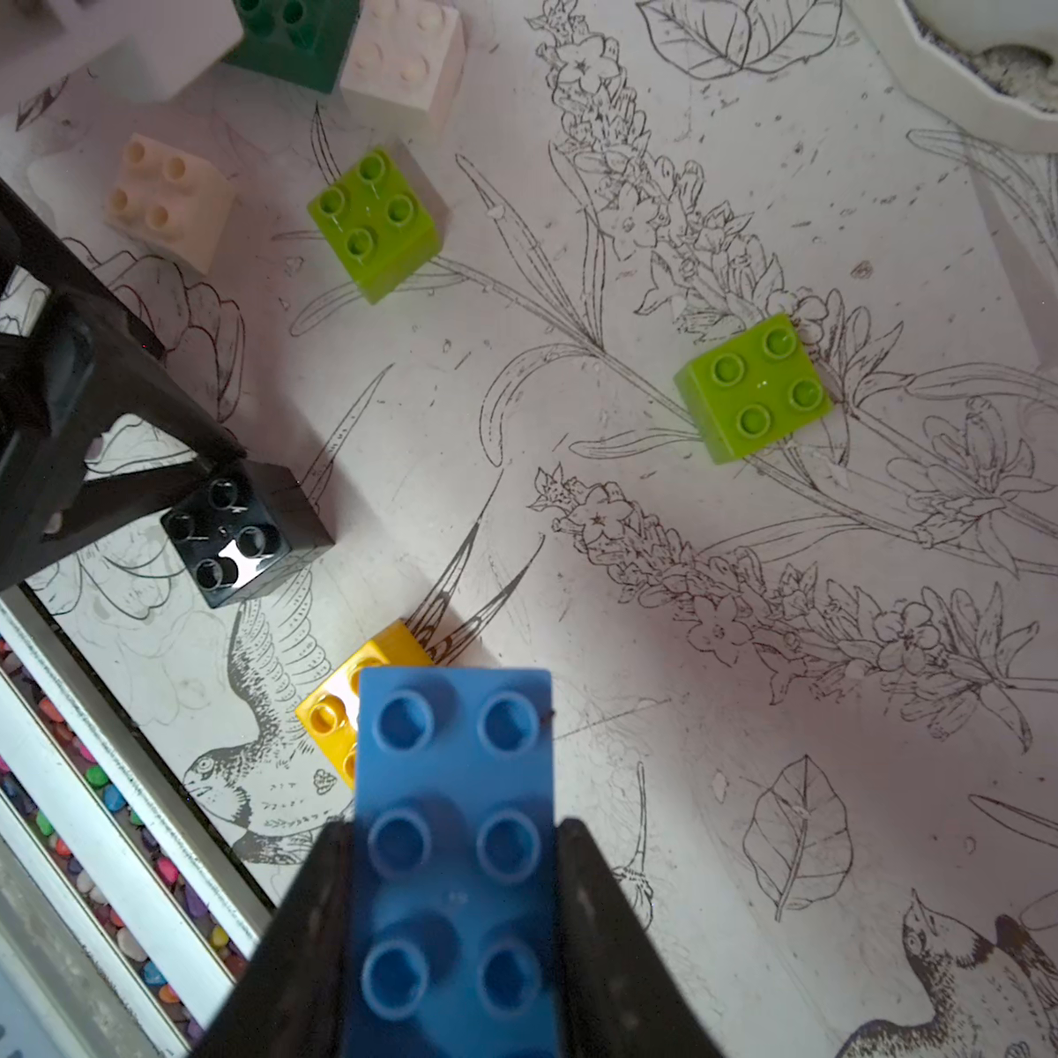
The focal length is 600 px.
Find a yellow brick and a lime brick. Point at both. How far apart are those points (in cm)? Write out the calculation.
Yellow brick: at (328, 714), depth ≈ 17.5 cm
Lime brick: at (751, 387), depth ≈ 17.7 cm
Gap in the image plane ≈ 15.5 cm
Depth gap = 17.7 − 17.5 = 0.2 cm
Total distance = √(gap in the image plane² + depth gap²) = √(15.5² + 0.2²) = 15.5 cm
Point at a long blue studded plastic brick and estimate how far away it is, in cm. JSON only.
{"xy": [451, 927], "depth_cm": 8.5}
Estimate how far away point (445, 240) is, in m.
0.210
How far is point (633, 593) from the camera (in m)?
0.201
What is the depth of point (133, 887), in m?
0.223
